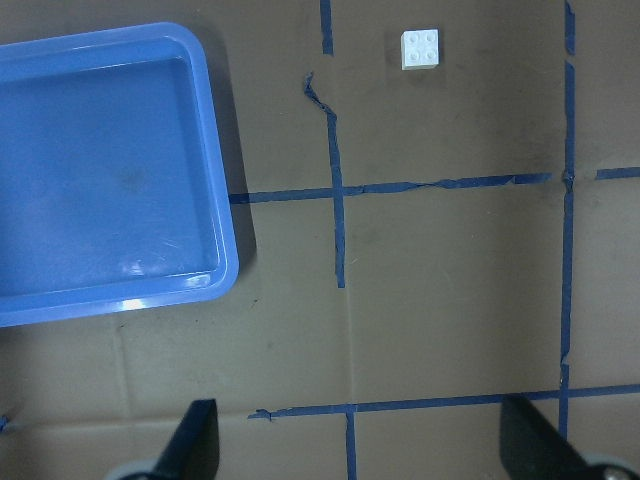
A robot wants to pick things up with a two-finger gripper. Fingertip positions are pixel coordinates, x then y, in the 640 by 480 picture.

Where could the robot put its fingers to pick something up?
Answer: [[390, 53], [445, 50]]

